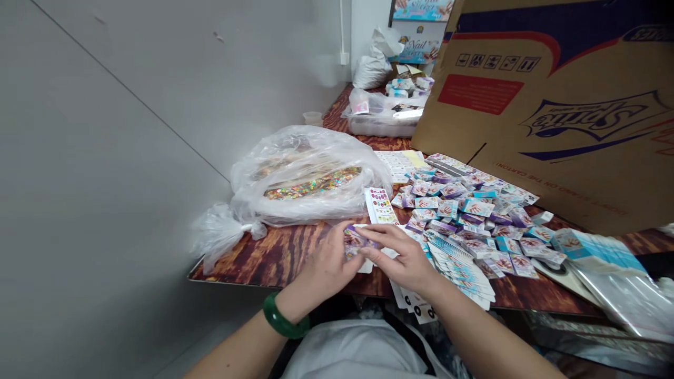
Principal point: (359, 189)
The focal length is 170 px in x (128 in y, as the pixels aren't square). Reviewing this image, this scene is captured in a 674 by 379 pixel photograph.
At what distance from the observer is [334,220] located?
45.8 centimetres

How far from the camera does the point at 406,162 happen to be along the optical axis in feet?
2.17

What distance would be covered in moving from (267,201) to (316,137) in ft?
0.86

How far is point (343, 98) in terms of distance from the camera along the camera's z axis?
4.534 feet

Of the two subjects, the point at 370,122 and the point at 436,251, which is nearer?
the point at 436,251

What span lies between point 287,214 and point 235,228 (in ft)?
0.39

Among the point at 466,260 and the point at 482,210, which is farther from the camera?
the point at 482,210

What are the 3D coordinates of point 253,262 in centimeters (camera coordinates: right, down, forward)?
(-23.4, 21.5, 36.7)

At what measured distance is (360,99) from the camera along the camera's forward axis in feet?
2.61

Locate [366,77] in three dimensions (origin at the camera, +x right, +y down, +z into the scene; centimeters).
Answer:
(6.9, -142.0, 157.7)

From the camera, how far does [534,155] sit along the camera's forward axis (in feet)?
1.50

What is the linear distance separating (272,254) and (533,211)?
750 mm

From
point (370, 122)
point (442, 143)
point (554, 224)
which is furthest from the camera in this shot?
point (370, 122)

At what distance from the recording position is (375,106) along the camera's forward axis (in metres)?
0.84

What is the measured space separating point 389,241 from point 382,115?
31.02 inches

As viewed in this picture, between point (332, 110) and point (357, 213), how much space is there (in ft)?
3.65

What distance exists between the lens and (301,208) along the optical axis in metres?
0.41

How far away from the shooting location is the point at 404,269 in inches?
8.10

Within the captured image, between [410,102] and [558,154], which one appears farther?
[410,102]

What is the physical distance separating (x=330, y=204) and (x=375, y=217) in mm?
128

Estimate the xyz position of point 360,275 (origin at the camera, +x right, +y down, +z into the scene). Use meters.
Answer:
(0.002, 0.237, 0.344)

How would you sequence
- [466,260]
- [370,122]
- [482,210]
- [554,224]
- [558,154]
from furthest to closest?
[370,122] > [554,224] > [558,154] > [482,210] > [466,260]

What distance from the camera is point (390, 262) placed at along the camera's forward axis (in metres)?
0.21
